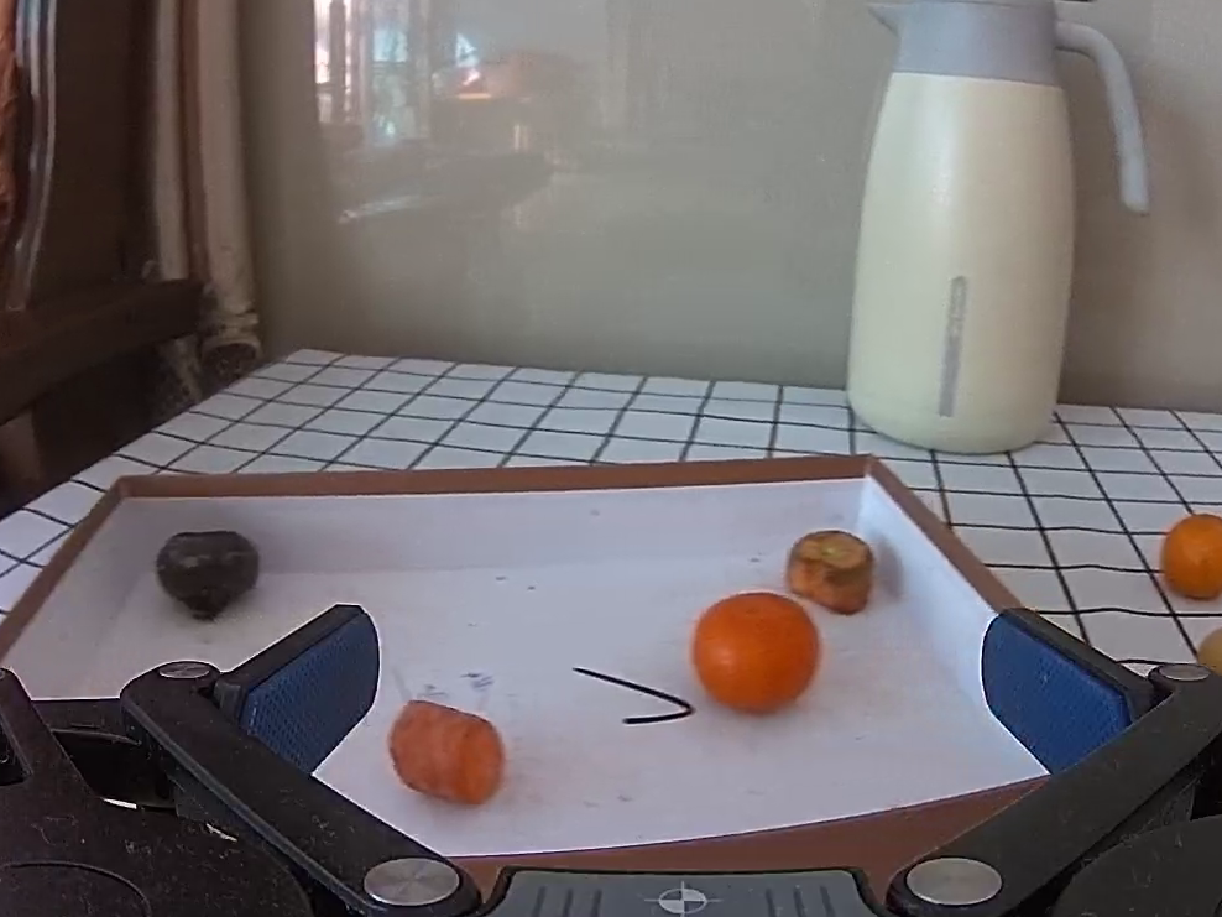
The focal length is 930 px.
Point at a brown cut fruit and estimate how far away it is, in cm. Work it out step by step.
Location: (830, 568)
Edge pixels: (792, 550), (872, 586)
Size in the image = sqrt((872 - 792)**2 + (586 - 550)**2) = 88 px
True size ~ 3.5 cm
Distance = focal length * true size / size in the image = 930 * 3.5 / 88 = 37.0 cm
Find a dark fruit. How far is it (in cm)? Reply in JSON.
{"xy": [205, 572], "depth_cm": 31.7}
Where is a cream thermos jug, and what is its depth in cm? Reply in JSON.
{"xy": [964, 232], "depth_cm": 48.7}
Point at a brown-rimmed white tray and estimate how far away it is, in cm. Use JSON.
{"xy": [945, 541], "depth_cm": 33.4}
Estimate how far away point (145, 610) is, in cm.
32.5
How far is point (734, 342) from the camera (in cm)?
67.3
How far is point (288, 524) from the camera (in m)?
0.356
